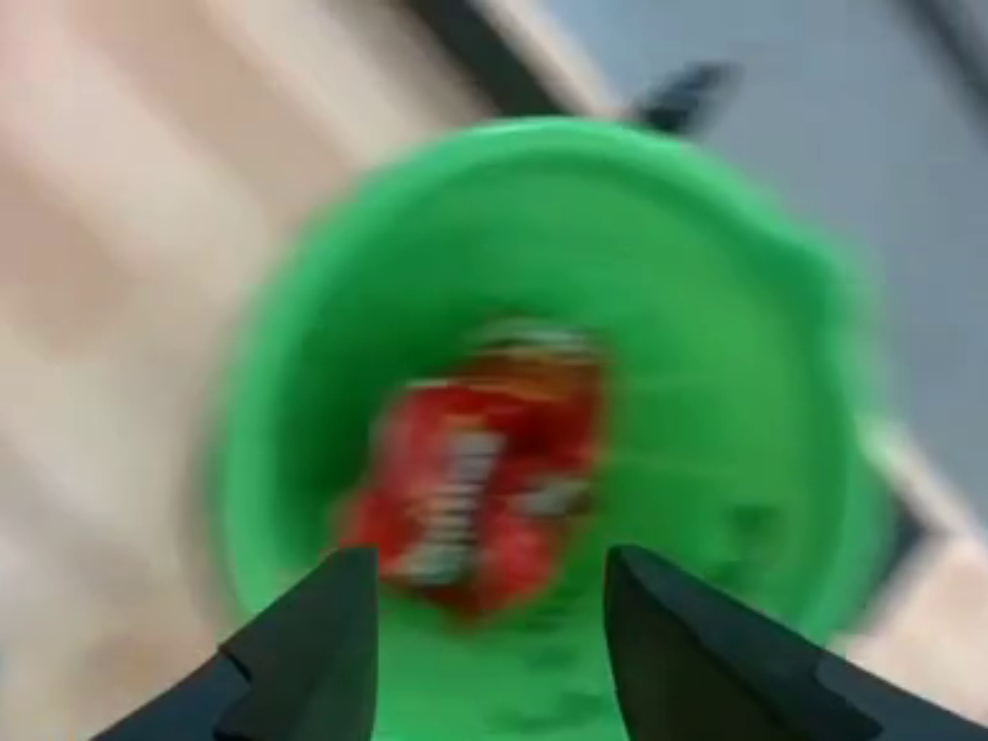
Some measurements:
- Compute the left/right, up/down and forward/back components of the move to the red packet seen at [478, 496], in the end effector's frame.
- 0.3 centimeters right, 5.1 centimeters down, 14.8 centimeters forward
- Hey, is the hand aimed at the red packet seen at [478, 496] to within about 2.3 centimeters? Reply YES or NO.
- NO
